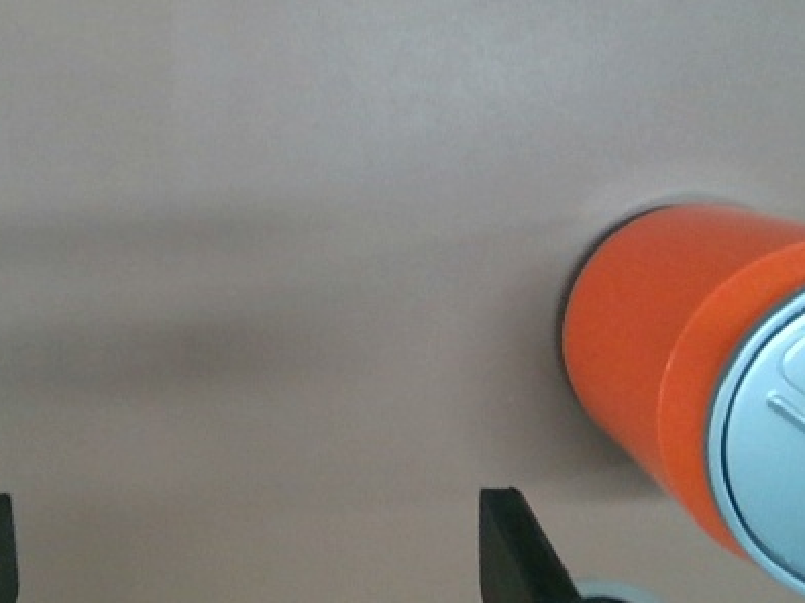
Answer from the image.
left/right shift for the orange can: Right: 22.3 cm.
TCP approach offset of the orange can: 19.1 cm.
